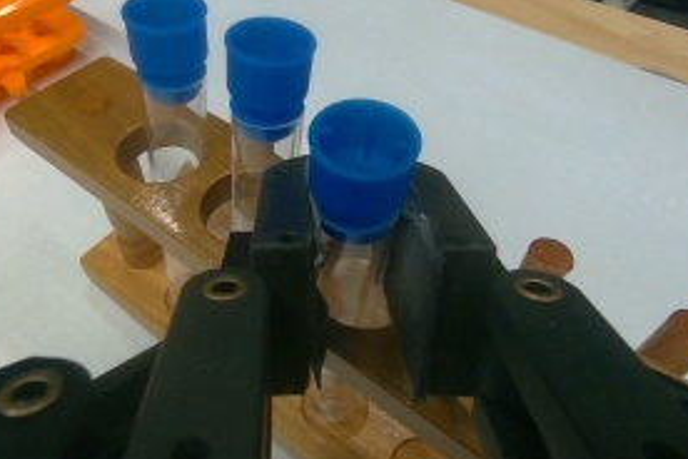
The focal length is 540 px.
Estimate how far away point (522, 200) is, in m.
0.233
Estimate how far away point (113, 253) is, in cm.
19.9
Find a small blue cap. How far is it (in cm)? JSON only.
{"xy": [163, 13], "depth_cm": 10.5}
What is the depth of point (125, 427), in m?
0.064
